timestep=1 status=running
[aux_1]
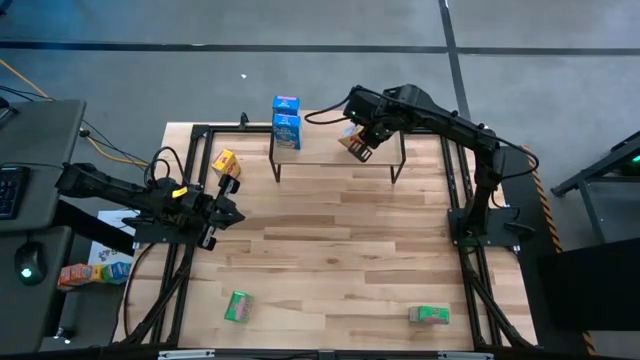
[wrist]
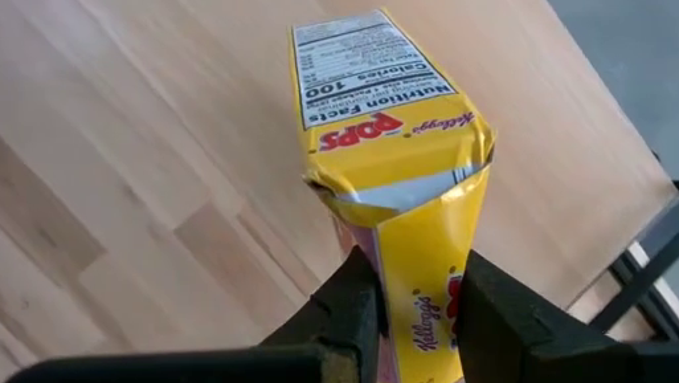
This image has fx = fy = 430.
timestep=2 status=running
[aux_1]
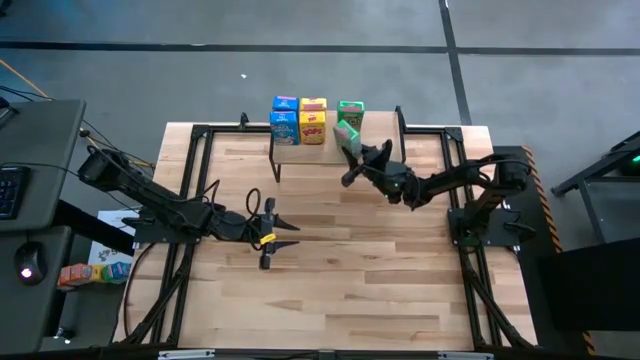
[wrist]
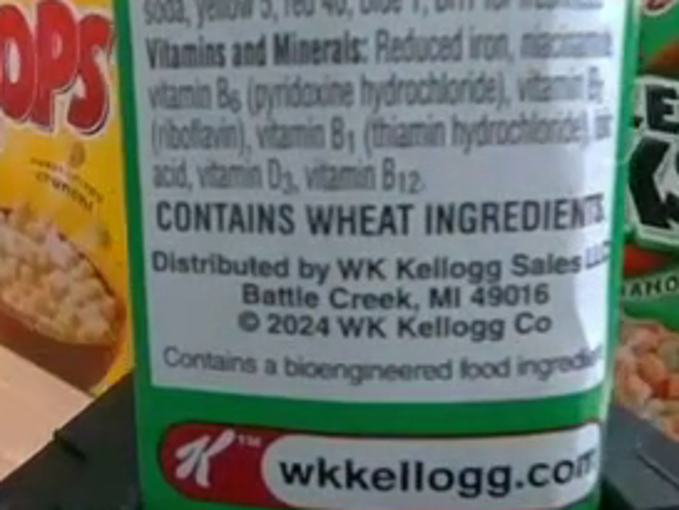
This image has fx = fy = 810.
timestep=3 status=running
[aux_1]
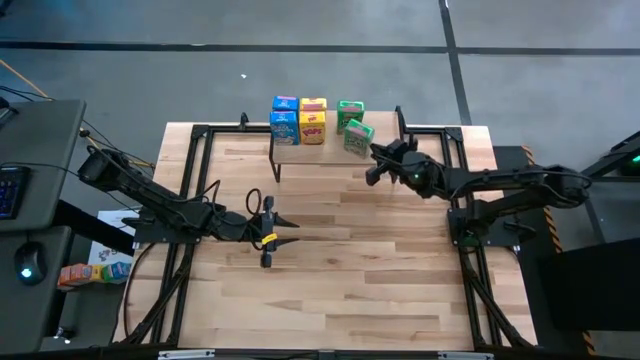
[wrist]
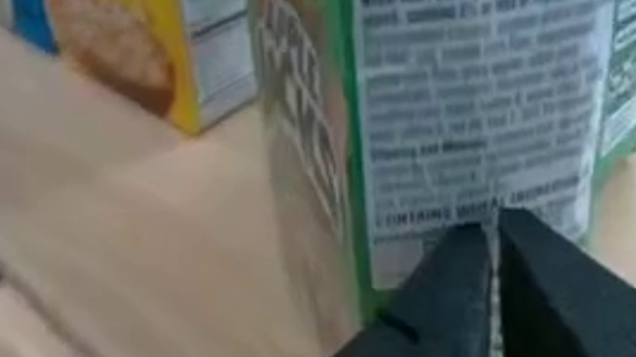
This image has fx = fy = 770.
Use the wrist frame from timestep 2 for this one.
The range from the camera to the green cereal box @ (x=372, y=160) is 60mm.
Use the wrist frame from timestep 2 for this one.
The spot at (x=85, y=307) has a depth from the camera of 180mm.
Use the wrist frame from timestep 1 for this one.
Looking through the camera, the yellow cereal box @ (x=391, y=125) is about 87mm away.
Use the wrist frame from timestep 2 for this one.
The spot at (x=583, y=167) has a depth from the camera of 62mm.
